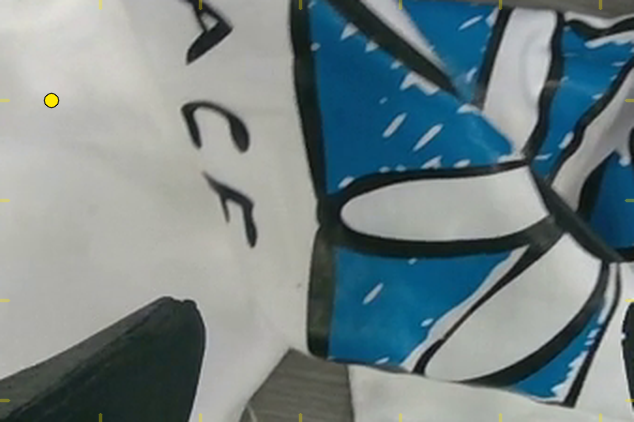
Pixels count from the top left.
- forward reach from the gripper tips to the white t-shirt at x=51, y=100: 4.3 inches
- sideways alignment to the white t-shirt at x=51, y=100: left: 4.8 inches
